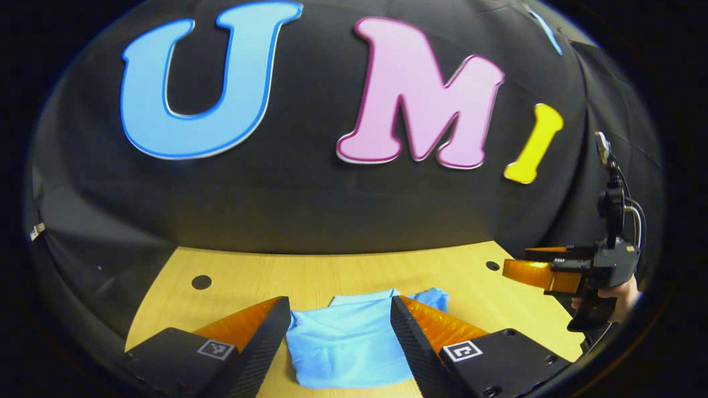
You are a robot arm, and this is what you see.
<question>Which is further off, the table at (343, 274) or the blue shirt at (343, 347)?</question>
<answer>the table</answer>
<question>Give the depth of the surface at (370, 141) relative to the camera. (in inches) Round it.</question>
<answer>14 in</answer>
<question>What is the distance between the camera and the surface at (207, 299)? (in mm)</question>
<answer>347 mm</answer>
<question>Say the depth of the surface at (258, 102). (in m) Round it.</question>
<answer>0.26 m</answer>
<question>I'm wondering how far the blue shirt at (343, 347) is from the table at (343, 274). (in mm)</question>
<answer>231 mm</answer>
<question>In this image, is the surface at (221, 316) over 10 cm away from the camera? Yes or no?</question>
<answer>yes</answer>
